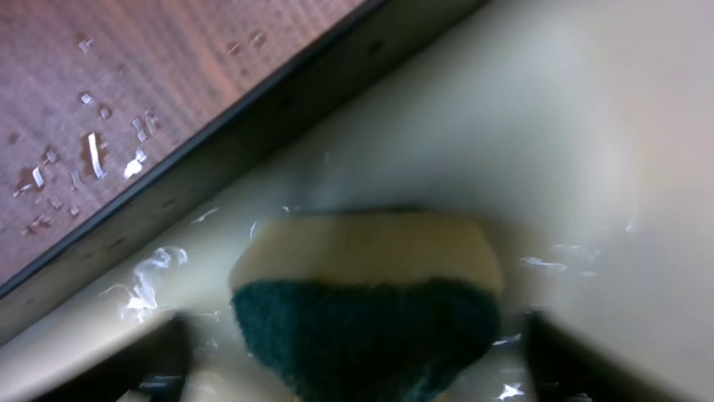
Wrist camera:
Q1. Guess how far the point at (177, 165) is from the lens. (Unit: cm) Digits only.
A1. 8.7

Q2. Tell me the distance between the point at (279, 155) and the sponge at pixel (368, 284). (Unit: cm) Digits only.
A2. 3.5

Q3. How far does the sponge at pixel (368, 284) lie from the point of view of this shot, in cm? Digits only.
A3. 6.9

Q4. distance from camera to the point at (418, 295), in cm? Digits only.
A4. 6.7

